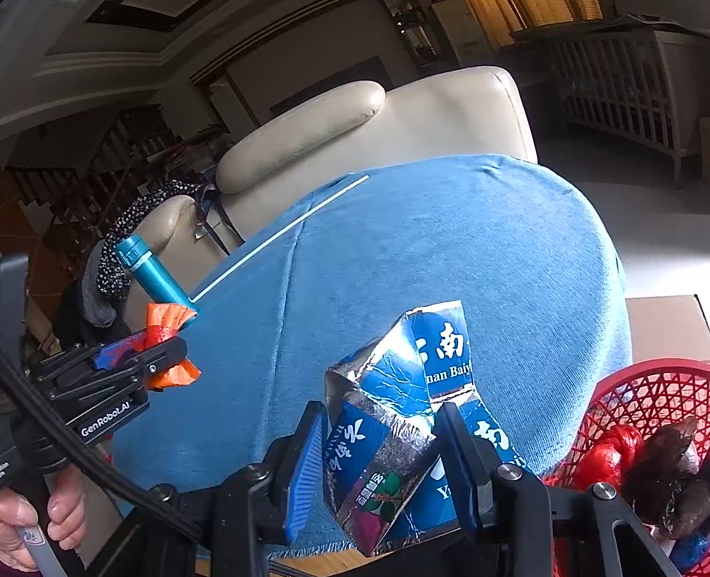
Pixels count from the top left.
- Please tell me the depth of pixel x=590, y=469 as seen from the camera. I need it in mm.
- Maybe 185 millimetres.
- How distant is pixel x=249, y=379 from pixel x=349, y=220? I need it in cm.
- Straight line: 36.0 centimetres.
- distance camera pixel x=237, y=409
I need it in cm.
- Depth: 33.4 centimetres.
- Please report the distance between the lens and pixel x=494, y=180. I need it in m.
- I'd estimate 0.477 metres.
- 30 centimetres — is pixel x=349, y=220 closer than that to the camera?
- No
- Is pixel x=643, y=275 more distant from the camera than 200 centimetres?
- No
